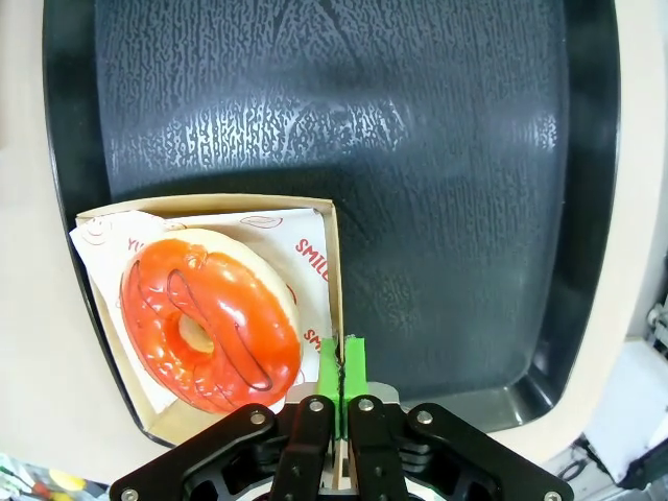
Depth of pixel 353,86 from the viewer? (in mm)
approximately 163 millimeters
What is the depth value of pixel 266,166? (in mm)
approximately 175 millimeters
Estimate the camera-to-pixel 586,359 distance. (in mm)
approximately 248 millimeters
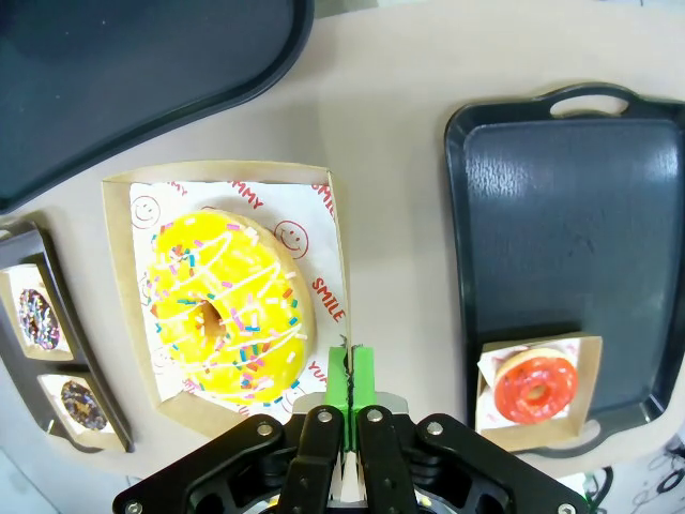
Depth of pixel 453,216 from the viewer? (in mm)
approximately 328 millimeters
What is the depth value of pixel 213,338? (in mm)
approximately 165 millimeters
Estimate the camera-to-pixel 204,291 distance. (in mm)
approximately 156 millimeters
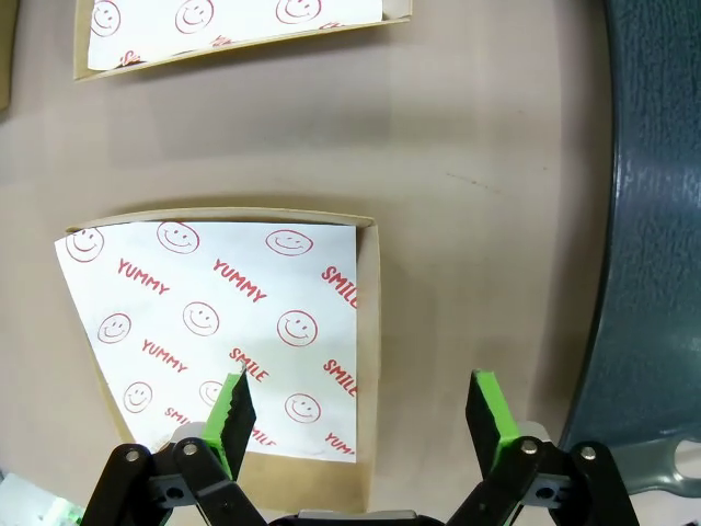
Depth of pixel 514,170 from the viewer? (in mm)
approximately 145 millimeters
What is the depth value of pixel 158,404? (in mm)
approximately 181 millimeters
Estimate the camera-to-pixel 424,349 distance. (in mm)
approximately 172 millimeters
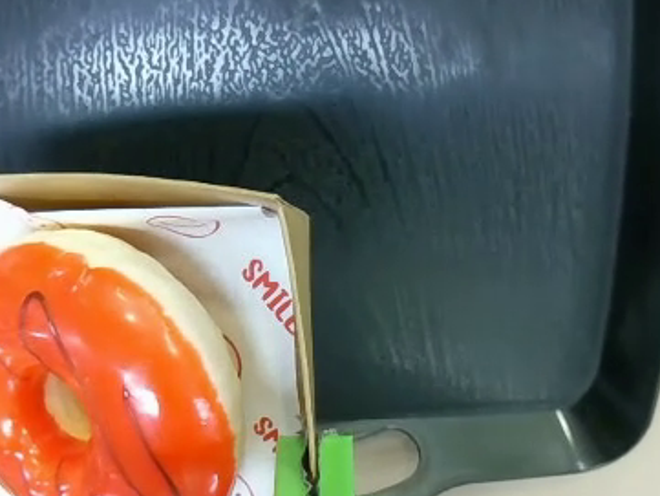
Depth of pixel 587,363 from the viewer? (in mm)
approximately 278 millimeters
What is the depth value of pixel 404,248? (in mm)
approximately 256 millimeters
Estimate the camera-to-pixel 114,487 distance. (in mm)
approximately 140 millimeters
